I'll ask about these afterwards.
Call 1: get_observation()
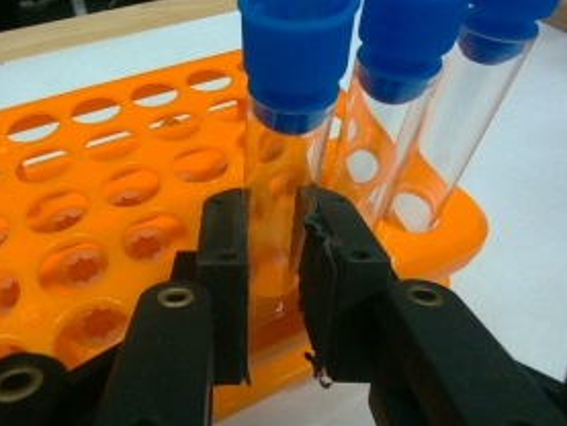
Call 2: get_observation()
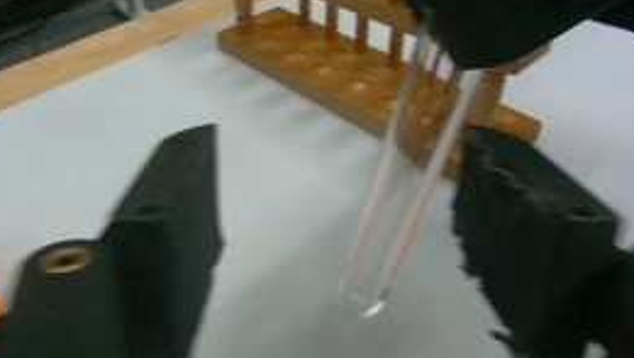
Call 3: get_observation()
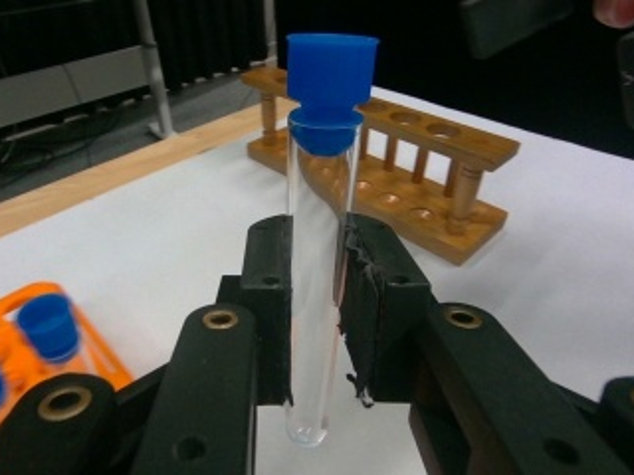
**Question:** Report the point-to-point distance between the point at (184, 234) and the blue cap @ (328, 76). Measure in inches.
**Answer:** 11.7

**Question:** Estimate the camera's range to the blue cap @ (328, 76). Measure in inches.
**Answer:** 2.5

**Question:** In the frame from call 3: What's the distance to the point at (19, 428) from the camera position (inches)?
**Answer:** 1.9

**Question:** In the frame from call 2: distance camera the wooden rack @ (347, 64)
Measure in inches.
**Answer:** 14.8

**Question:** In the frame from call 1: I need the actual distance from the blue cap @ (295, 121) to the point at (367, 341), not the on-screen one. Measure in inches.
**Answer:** 1.6

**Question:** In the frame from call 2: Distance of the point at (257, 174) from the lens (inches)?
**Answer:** 12.4

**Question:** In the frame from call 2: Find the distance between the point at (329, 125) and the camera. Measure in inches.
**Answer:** 13.7

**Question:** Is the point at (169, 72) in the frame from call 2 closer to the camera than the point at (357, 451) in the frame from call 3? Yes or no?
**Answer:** no

